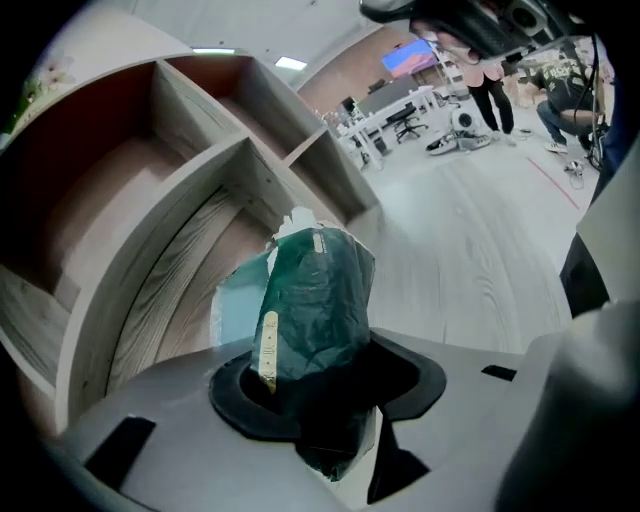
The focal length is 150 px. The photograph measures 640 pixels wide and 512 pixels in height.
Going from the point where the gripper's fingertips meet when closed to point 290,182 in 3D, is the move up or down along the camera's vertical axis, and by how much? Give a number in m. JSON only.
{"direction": "up", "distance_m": 0.156}

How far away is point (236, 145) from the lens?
147 millimetres

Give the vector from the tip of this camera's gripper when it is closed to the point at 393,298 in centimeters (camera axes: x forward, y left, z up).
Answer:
(15.1, -12.6, -2.8)

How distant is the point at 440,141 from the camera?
145.0 cm

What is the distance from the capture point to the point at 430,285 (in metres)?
0.227

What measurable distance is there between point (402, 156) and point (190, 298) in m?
2.917

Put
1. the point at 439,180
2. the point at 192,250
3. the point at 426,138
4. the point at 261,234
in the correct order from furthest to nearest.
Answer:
the point at 426,138
the point at 439,180
the point at 261,234
the point at 192,250

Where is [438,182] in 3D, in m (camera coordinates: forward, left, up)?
(0.344, -0.334, 0.208)

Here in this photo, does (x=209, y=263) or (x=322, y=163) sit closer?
(x=209, y=263)

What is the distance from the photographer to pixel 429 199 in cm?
33.7

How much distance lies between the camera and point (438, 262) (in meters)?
0.240

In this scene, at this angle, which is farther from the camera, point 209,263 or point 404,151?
point 404,151

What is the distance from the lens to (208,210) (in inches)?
8.21

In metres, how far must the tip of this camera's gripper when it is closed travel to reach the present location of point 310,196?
0.176

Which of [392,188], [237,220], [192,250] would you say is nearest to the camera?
[192,250]

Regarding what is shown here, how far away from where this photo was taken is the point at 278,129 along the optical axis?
0.342m

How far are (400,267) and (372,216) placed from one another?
217 millimetres

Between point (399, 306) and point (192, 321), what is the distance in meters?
0.333

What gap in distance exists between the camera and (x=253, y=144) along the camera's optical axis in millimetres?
159

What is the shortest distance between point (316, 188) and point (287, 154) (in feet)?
0.439

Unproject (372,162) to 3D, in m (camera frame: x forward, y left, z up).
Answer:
(2.569, -0.978, 1.790)

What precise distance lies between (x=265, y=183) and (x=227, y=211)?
0.090m

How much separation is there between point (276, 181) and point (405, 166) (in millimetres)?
2342

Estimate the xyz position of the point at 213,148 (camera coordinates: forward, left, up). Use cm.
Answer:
(11.9, 11.4, 11.2)

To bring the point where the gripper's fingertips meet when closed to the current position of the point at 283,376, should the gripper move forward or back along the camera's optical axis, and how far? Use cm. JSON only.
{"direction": "back", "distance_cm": 5.2}

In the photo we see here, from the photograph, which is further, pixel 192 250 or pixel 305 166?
pixel 305 166

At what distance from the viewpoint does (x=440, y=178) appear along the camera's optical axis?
0.346 metres
